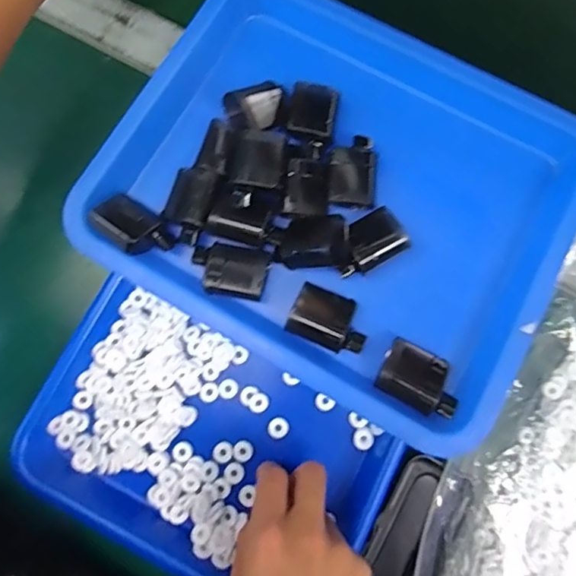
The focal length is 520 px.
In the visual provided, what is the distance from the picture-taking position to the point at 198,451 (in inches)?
16.13

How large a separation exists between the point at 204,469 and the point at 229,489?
0.077 ft

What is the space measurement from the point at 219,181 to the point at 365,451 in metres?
0.225

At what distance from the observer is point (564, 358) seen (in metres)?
0.393

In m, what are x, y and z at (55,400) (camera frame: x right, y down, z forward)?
(-0.167, 0.078, 0.412)

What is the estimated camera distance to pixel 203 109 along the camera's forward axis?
0.421m

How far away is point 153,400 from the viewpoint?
0.410 m

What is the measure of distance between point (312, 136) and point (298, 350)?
15.8 cm

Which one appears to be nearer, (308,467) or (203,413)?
(308,467)

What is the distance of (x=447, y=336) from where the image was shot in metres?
0.383

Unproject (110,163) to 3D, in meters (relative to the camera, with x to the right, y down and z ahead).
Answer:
(-0.129, -0.093, 0.386)

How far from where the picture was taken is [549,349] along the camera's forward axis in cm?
39.1

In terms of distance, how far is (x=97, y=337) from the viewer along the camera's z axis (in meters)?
0.414

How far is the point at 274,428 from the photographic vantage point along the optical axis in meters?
0.406

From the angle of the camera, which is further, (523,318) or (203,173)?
(203,173)

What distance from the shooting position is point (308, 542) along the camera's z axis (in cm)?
32.1

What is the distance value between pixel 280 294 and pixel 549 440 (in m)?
0.221

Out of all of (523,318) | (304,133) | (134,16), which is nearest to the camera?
(523,318)

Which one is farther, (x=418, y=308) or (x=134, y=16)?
(x=134, y=16)

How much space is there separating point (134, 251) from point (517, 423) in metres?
0.298

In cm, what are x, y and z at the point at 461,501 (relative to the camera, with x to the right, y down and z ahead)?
(11.9, 14.2, 36.6)

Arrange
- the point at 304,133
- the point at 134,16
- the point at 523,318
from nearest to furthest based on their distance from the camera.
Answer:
the point at 523,318 < the point at 304,133 < the point at 134,16

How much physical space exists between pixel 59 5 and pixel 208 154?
8.92 inches
